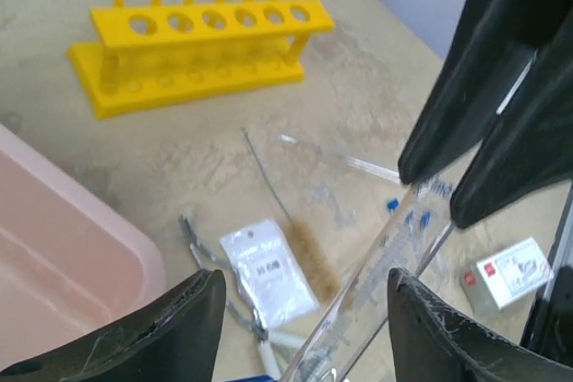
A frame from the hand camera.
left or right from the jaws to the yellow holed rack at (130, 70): left
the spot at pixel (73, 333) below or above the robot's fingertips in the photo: below
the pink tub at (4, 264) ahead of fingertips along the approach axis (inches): 4.3
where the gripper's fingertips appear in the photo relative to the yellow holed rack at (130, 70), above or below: below
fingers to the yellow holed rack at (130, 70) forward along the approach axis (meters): 0.288
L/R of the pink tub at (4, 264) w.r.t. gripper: left
